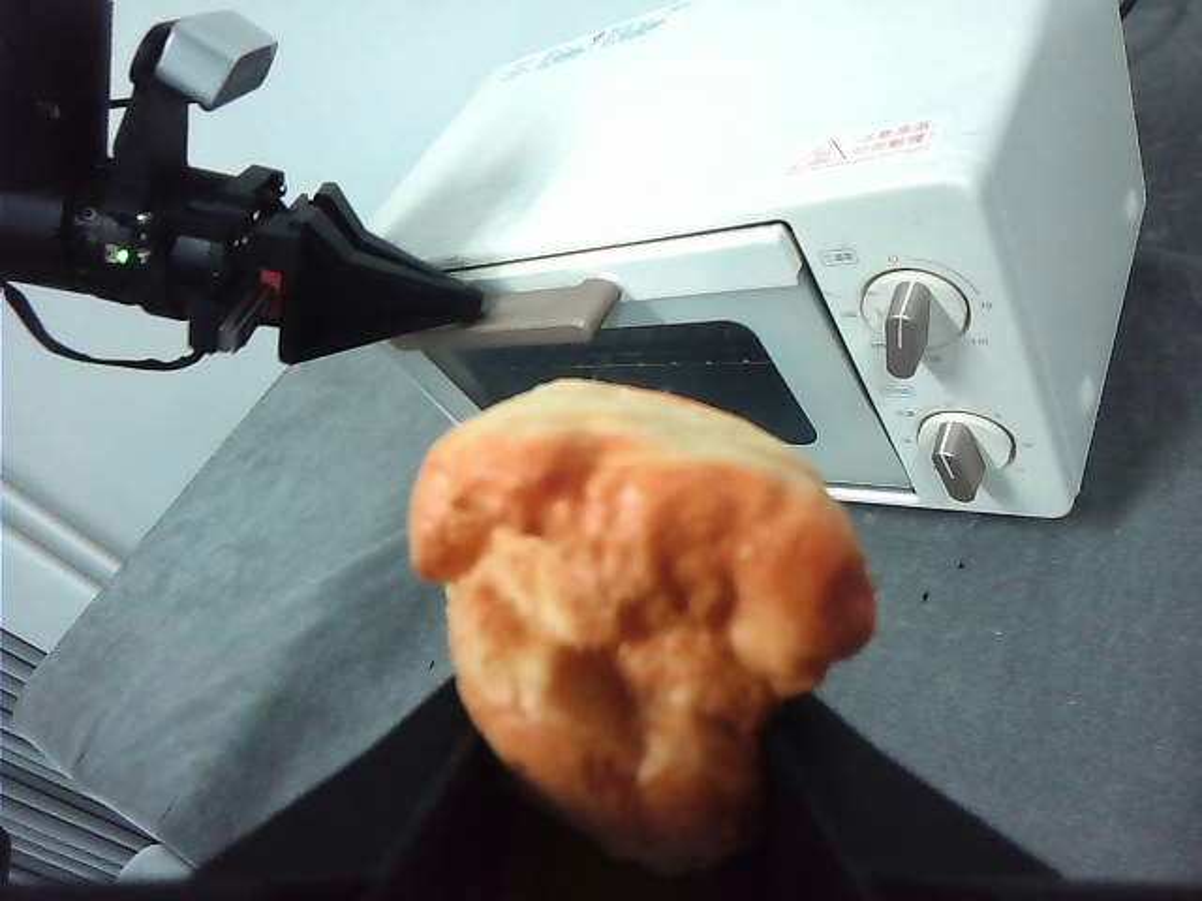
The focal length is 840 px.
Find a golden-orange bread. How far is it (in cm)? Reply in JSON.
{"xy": [628, 599], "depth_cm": 7.9}
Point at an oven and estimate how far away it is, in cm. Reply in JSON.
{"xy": [789, 246], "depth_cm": 30.2}
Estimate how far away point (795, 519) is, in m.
0.083
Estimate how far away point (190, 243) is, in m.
0.357
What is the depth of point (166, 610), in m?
0.747
